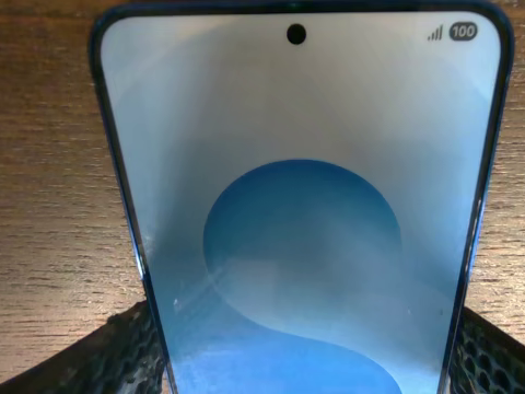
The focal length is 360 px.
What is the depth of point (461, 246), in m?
0.073
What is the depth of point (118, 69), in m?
0.061
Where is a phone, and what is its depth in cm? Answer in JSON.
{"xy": [302, 114], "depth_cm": 6.4}
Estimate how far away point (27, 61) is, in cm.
7.3
